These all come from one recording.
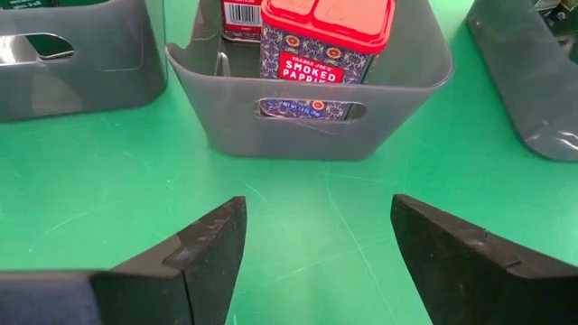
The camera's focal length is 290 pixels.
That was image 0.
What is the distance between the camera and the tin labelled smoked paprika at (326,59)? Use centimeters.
Measured from the camera, the tin labelled smoked paprika at (326,59) is 16.3 centimeters away.
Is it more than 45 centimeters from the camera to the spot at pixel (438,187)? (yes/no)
No.
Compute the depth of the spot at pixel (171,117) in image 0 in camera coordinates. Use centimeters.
The spot at pixel (171,117) in image 0 lies at roughly 22.6 centimeters from the camera.
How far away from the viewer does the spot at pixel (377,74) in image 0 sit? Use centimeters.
By my estimate, the spot at pixel (377,74) in image 0 is 21.4 centimeters from the camera.
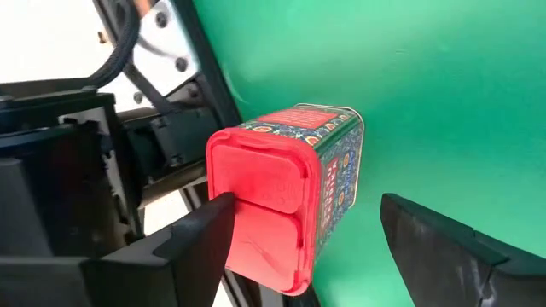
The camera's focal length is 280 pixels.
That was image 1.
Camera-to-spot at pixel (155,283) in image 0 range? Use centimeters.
The image puts the spot at pixel (155,283) in image 0 at a depth of 4.9 centimeters.
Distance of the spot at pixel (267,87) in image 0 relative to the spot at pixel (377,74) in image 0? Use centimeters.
Measured point to point, the spot at pixel (377,74) in image 0 and the spot at pixel (267,87) in image 0 are 11.3 centimeters apart.
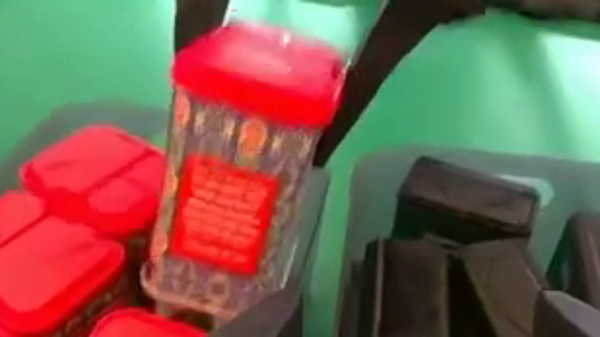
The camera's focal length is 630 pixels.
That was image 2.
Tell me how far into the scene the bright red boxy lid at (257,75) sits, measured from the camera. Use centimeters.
Seen from the camera, the bright red boxy lid at (257,75) lies at a depth of 19.3 centimeters.
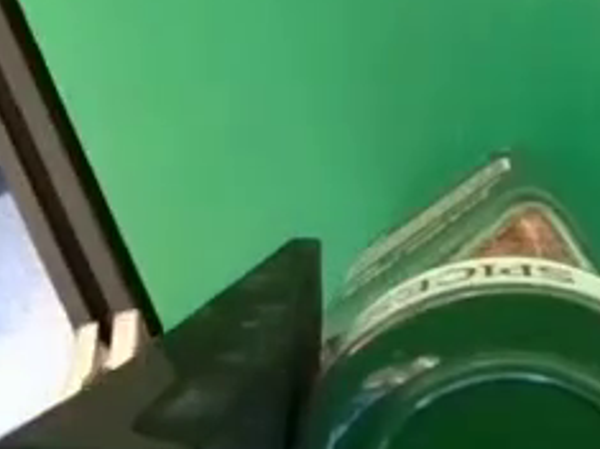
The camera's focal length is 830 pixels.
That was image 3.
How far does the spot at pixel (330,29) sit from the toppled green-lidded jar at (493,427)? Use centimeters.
A straight line from the toppled green-lidded jar at (493,427) to the spot at pixel (330,29) would be 13.9 centimeters long.
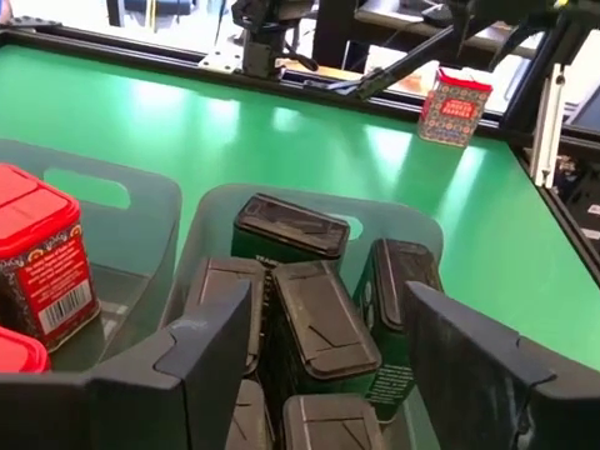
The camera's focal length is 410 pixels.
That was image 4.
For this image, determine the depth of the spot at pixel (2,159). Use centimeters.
The distance from the camera to the spot at pixel (2,159) is 22.8 centimeters.
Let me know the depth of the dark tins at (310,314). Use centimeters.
In camera coordinates, the dark tins at (310,314) have a depth of 15.8 centimeters.
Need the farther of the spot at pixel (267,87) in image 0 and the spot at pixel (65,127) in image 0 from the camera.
Out of the spot at pixel (267,87) in image 0 and the spot at pixel (65,127) in image 0, the one further from the camera is the spot at pixel (65,127) in image 0.
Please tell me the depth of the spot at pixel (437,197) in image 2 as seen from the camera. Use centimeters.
From where the picture was taken, the spot at pixel (437,197) in image 2 is about 25.8 centimeters away.
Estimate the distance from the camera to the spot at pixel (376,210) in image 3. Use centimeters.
The distance between the lens and the spot at pixel (376,210) in image 3 is 21.2 centimeters.
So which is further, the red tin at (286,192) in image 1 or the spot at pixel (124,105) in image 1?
As for the red tin at (286,192) in image 1 and the spot at pixel (124,105) in image 1, the farther away is the spot at pixel (124,105) in image 1.
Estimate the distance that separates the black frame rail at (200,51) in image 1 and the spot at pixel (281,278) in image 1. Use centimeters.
As the crow flies, the black frame rail at (200,51) in image 1 to the spot at pixel (281,278) in image 1 is 14.7 centimeters.
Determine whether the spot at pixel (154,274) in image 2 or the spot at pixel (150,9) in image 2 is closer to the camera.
For the spot at pixel (154,274) in image 2 versus the spot at pixel (150,9) in image 2, closer to the camera is the spot at pixel (154,274) in image 2.
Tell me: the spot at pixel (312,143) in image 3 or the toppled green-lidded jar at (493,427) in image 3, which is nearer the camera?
Of the spot at pixel (312,143) in image 3 and the toppled green-lidded jar at (493,427) in image 3, the lower depth value goes to the toppled green-lidded jar at (493,427) in image 3.
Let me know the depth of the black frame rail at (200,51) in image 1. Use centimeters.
From where the picture was taken, the black frame rail at (200,51) in image 1 is about 18.1 centimeters away.
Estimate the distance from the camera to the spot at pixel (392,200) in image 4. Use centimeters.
The depth of the spot at pixel (392,200) in image 4 is 40.3 centimeters.
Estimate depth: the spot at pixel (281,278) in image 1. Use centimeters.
Measured from the camera, the spot at pixel (281,278) in image 1 is 11.0 centimeters away.
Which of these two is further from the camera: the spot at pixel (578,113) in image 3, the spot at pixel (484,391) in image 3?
Of the spot at pixel (578,113) in image 3 and the spot at pixel (484,391) in image 3, the one with the larger depth is the spot at pixel (578,113) in image 3.
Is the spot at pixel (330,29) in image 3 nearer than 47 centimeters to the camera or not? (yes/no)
Yes.
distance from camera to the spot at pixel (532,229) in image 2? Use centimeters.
The estimated depth of the spot at pixel (532,229) in image 2 from the camera is 25.1 centimeters.
